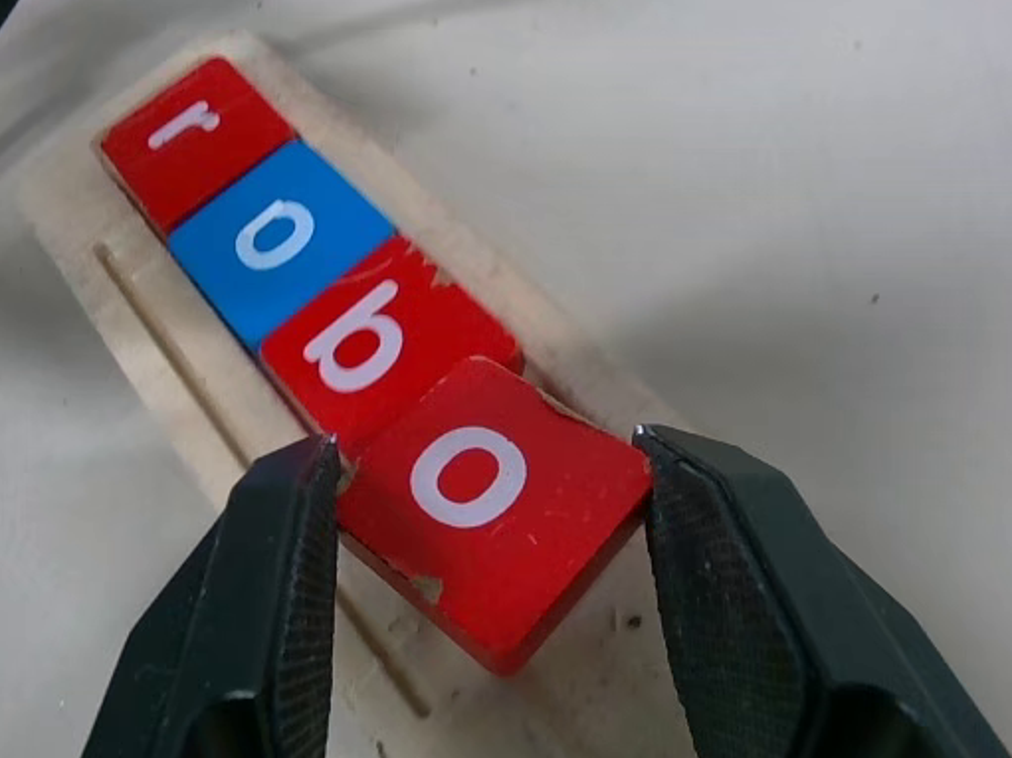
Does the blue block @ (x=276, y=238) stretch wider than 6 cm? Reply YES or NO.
NO.
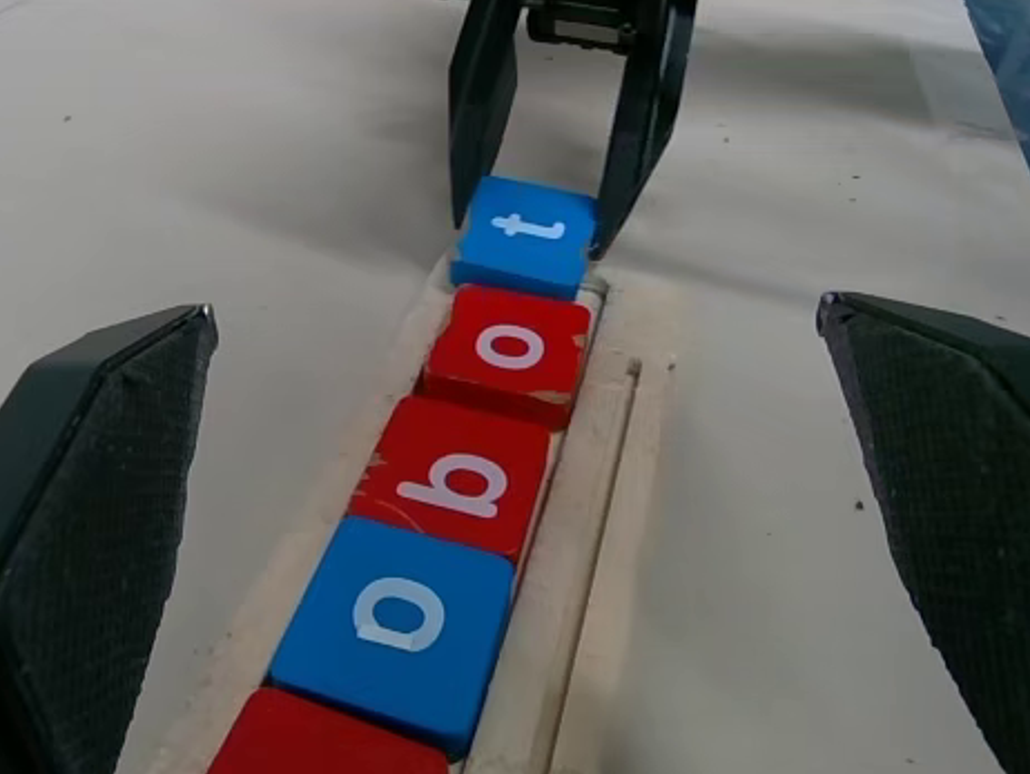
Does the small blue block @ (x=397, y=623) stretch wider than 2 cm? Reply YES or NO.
YES.
